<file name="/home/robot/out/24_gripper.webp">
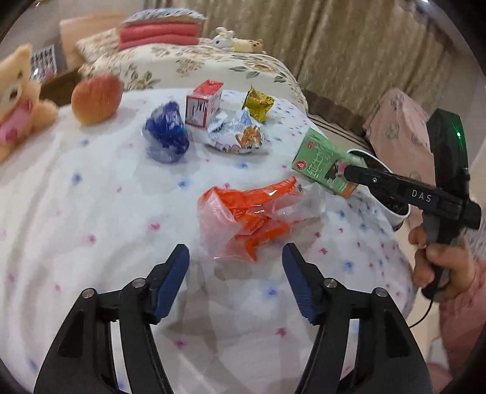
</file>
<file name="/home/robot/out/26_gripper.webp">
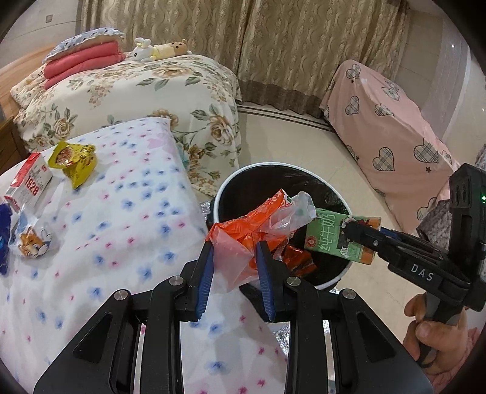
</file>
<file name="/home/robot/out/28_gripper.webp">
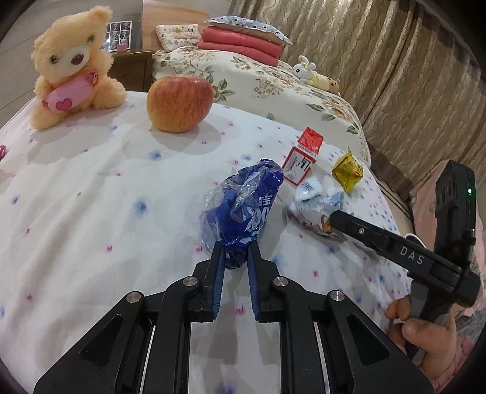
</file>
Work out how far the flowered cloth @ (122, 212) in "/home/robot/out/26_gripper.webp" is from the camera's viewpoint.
around 17.2 centimetres
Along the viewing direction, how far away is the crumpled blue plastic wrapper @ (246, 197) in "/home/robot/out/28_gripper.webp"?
around 12.2 centimetres
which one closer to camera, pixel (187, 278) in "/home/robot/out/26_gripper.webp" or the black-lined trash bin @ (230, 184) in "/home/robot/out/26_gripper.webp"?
pixel (187, 278) in "/home/robot/out/26_gripper.webp"
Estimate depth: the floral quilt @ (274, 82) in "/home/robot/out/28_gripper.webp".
around 77.3 centimetres
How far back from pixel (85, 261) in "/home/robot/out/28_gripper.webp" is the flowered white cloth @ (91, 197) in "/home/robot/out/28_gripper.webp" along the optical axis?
around 3.5 centimetres
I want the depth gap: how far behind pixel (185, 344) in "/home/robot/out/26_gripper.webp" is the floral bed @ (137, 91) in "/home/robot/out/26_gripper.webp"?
around 50.5 centimetres
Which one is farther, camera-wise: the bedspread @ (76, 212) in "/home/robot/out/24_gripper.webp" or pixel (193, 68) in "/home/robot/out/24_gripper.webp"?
pixel (193, 68) in "/home/robot/out/24_gripper.webp"
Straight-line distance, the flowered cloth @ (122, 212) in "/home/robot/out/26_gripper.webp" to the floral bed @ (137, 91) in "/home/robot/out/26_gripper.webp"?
around 69.9 centimetres
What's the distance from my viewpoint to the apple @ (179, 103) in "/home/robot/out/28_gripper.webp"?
around 19.5 centimetres
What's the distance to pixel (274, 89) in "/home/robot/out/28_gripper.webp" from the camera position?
around 76.9 centimetres
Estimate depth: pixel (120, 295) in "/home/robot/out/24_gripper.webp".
around 6.2 centimetres
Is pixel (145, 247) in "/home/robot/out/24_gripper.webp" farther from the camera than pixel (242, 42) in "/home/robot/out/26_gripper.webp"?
no
